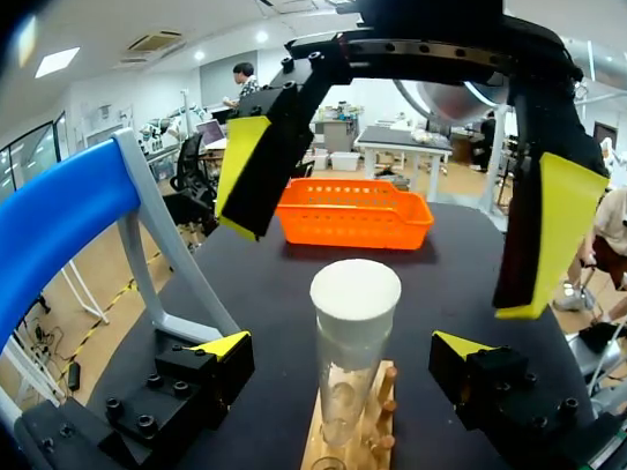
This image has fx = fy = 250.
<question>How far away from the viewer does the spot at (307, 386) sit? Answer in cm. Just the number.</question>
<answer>23</answer>
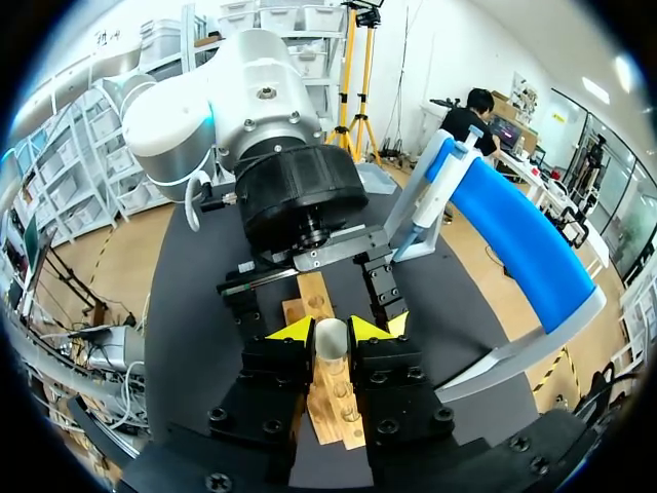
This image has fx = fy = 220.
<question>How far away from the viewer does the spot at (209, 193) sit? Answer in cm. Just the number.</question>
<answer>15</answer>
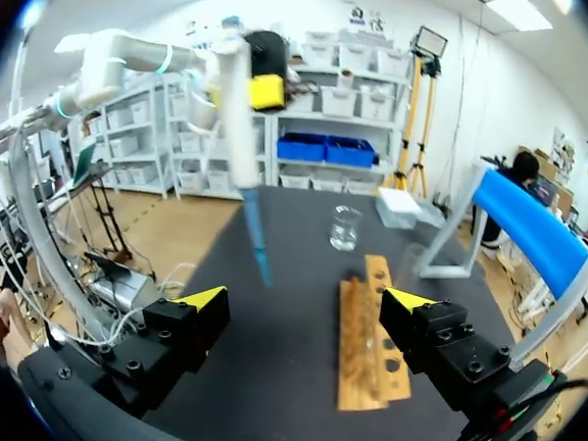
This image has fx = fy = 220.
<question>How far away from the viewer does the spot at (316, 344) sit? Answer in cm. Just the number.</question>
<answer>30</answer>
